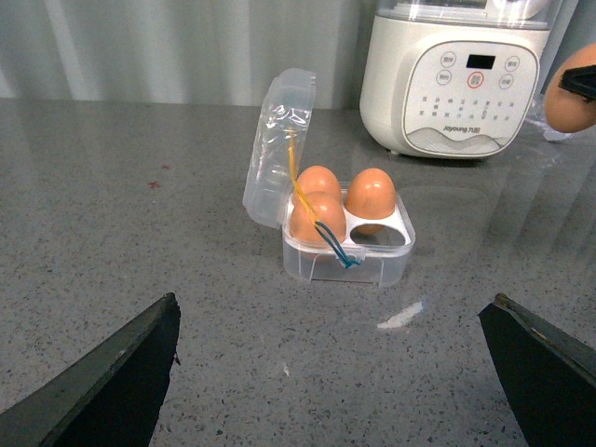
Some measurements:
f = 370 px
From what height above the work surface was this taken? ~17.9cm
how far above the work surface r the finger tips ~10.8cm
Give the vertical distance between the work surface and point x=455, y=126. ~6.1cm
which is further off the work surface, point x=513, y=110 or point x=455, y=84 point x=455, y=84
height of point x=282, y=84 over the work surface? ~13.7cm
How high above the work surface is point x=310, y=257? ~2.4cm
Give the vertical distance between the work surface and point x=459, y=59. ~13.5cm
